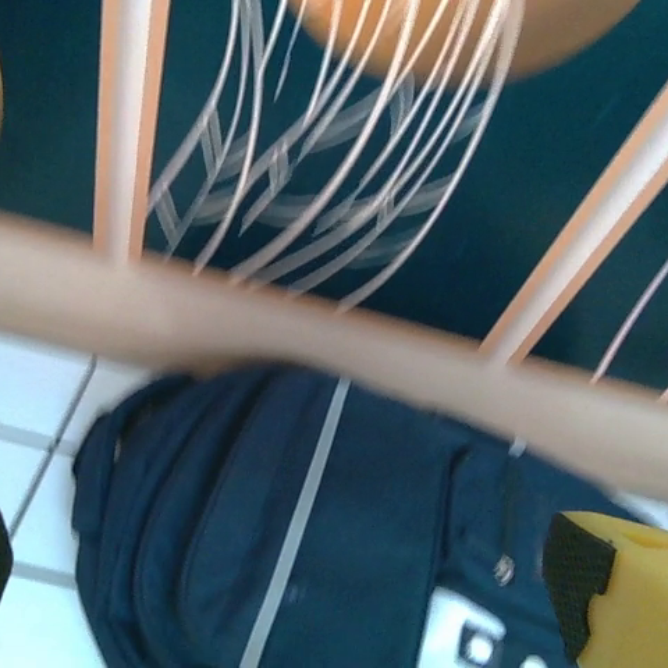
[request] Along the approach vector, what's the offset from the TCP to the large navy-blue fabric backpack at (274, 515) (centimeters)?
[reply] 20.3 cm
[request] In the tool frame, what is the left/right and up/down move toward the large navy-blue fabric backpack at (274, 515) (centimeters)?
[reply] 0.2 cm right and 19.3 cm down
